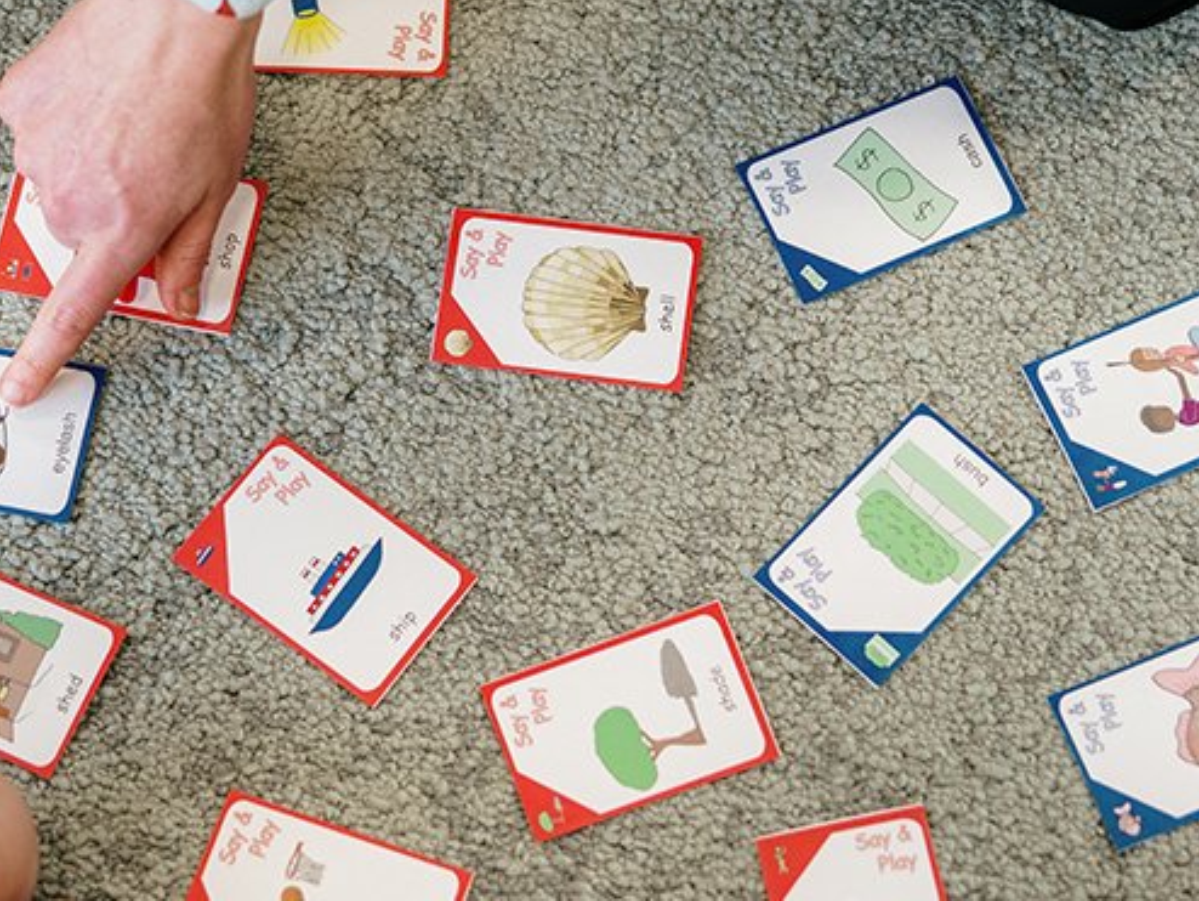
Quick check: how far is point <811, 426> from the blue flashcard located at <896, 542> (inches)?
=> 2.0 inches
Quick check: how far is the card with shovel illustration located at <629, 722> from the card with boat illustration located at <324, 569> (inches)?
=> 4.5 inches
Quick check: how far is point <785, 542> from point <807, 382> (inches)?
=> 2.2 inches
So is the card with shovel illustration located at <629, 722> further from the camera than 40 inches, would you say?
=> no
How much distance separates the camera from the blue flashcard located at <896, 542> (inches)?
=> 32.2 inches
